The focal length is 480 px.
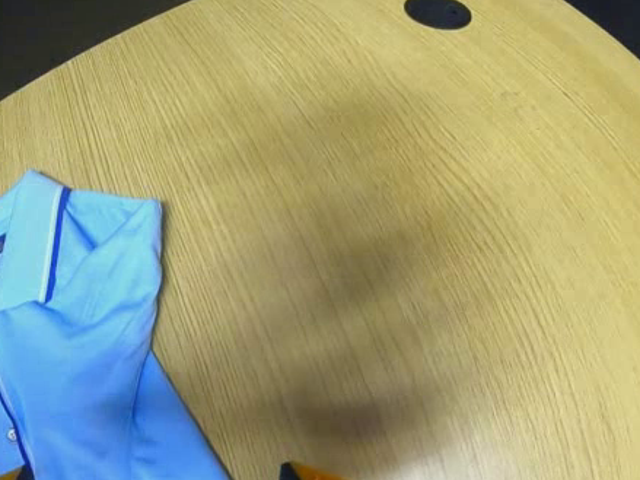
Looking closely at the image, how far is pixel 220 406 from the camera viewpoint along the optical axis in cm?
22.5

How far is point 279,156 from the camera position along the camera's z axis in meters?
0.29

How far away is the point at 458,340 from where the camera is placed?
0.752ft

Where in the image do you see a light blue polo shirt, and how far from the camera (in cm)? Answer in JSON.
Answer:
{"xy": [85, 471], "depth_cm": 20.5}

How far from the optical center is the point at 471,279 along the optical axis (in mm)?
244

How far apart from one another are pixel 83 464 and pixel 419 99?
1.080ft

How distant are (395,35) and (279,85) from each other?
10.8cm

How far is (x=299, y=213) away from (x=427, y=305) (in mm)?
94

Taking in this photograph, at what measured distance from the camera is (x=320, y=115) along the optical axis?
0.31 meters

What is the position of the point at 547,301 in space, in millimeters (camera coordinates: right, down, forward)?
(127, 32, 233)

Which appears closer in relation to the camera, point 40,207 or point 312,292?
point 312,292

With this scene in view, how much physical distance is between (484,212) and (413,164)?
54mm

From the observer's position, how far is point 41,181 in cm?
29.7

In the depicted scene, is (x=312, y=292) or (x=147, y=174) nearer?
(x=312, y=292)

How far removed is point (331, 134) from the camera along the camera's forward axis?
29.7 cm

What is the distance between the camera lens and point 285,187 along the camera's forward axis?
0.926ft

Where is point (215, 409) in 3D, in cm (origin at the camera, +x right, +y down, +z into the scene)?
(-5.0, 10.0, 22.4)

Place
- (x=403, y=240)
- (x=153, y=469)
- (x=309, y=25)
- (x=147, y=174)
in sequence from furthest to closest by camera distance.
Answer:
(x=309, y=25) > (x=147, y=174) > (x=403, y=240) > (x=153, y=469)
